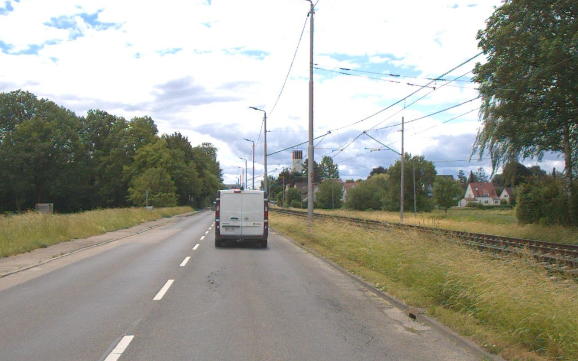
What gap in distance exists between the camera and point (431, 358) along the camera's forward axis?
7.18 meters

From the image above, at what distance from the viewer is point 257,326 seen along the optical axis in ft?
28.4

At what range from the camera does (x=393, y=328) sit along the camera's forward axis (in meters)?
8.88

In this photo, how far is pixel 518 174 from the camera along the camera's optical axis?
4680cm

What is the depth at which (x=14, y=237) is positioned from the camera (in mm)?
21765

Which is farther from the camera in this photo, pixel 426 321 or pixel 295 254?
pixel 295 254

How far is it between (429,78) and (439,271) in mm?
18020

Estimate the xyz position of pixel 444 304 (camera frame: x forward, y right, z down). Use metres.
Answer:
(10.41, 2.28, 1.74)

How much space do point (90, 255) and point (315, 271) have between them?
26.4 ft

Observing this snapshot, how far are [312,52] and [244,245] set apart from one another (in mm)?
7537

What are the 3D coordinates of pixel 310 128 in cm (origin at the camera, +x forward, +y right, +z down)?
(2678, 79, -189)

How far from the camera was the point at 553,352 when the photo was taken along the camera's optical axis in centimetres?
695

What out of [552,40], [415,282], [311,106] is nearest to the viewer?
[415,282]

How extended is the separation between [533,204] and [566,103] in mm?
12825

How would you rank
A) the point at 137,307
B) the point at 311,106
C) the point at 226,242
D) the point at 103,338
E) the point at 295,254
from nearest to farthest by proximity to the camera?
the point at 103,338
the point at 137,307
the point at 295,254
the point at 226,242
the point at 311,106

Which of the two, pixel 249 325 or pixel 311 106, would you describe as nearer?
pixel 249 325

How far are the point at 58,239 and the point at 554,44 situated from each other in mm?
23021

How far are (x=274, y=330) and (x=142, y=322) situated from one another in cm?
171

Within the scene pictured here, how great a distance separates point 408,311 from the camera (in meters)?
10.3

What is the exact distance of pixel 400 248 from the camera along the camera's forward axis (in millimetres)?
12678

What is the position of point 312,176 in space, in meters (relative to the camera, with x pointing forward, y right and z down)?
(26.69, 0.87, -0.14)

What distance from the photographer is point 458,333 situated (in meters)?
8.27

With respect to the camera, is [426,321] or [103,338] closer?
[103,338]
